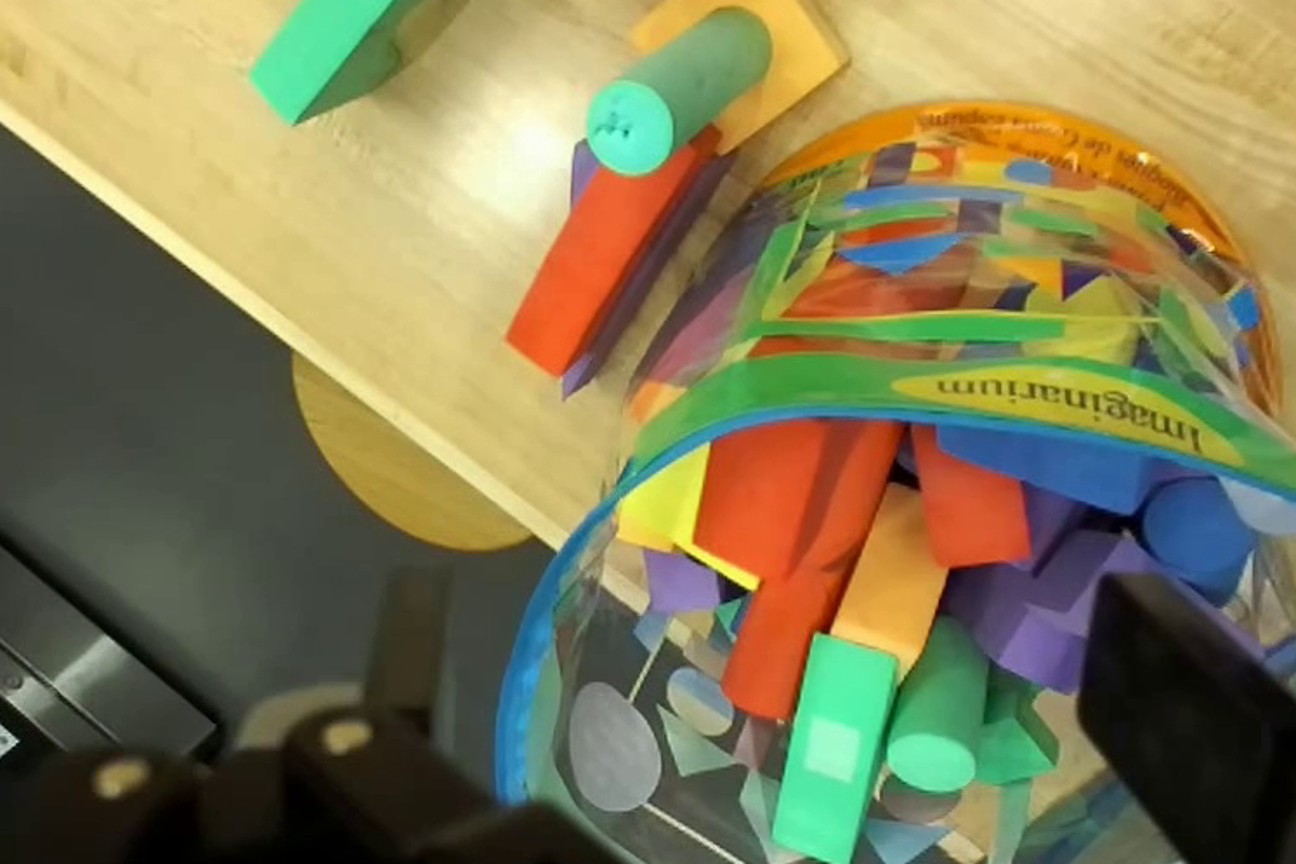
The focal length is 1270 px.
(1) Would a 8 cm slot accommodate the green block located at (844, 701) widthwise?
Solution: Yes
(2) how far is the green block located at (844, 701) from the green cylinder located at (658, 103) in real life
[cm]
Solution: roughly 26.7 cm
